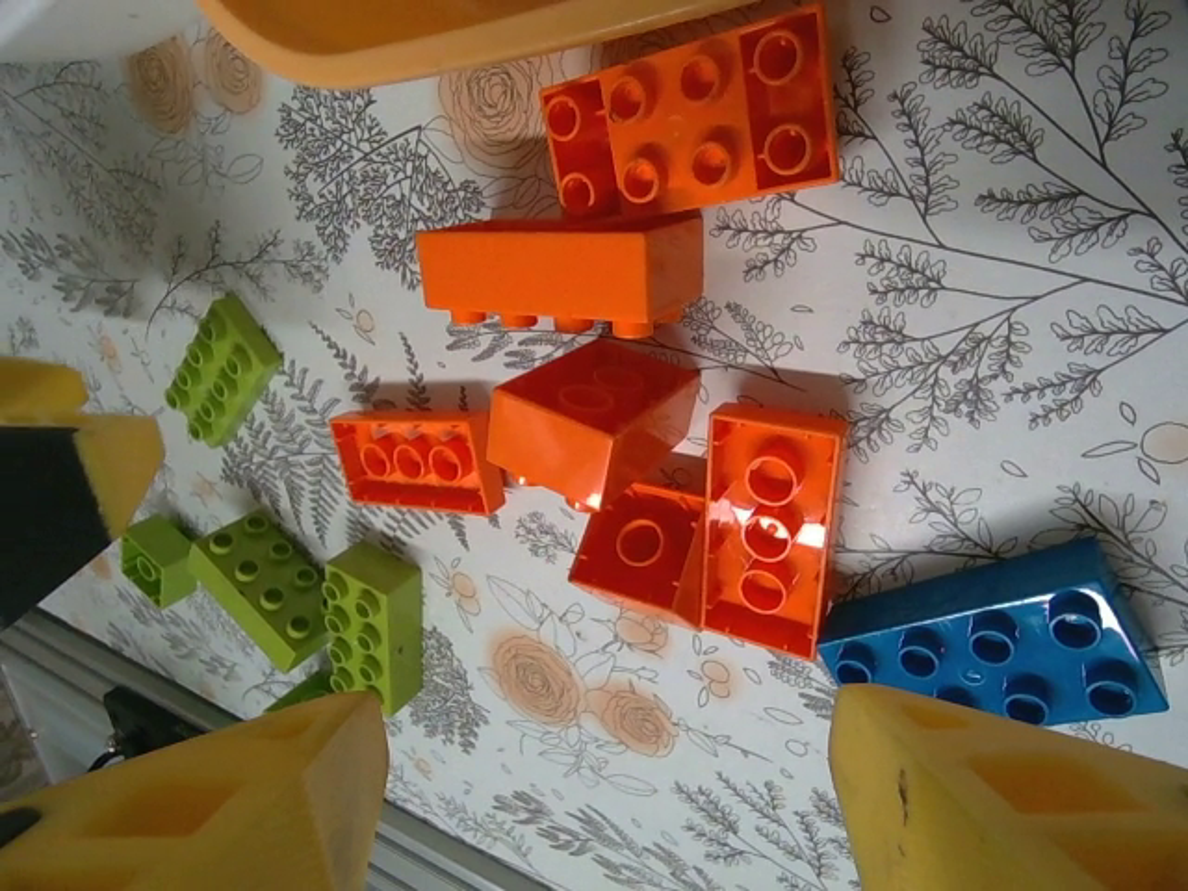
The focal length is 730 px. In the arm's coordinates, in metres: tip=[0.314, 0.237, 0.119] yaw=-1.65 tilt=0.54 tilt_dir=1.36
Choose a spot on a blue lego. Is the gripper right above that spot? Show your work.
Blue lego: at (1033, 639)
Spot straight below the gripper: (814, 463)
Offset right in the image ~ 0.051 m
Offset up in the image ~ -0.026 m
Image right, in the arm's axes = (cos(yaw), sin(yaw)) = (cos(-1.65), sin(-1.65)) = (-0.079, -0.997)
Image up, in the arm's axes = (-sin(yaw), cos(yaw)) = (0.997, -0.079)
Move = offset right * image right + offset up * image up = 0.051 * (-0.079, -0.997) + (-0.026) * (0.997, -0.079) = (-0.030, -0.049) m
Goal = tip + move = (0.314, 0.237) + (-0.030, -0.049) = (0.284, 0.188) m
Distance to move = sqrt((-0.030)**2 + (-0.049)**2) = 0.057 m
Lined up (within 0.02 m)? 0.057 >= 0.02, so no
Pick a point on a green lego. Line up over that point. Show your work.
Green lego: at (229, 366)
Spot straight below the gripper: (814, 463)
Offset right in the image ~ -0.215 m
Offset up in the image ~ 0.000 m
Image right, in the arm's axes = (cos(yaw), sin(yaw)) = (cos(-1.65), sin(-1.65)) = (-0.079, -0.997)
Image up, in the arm's axes = (-sin(yaw), cos(yaw)) = (0.997, -0.079)
Move = offset right * image right + offset up * image up = -0.215 * (-0.079, -0.997) + 0.000 * (0.997, -0.079) = (0.017, 0.214) m
Goal = tip + move = (0.314, 0.237) + (0.017, 0.214) = (0.331, 0.451) m
Distance to move = sqrt(0.017**2 + 0.214**2) = 0.215 m
Lined up before the move (within 0.02 m)? 0.215 >= 0.02, so no
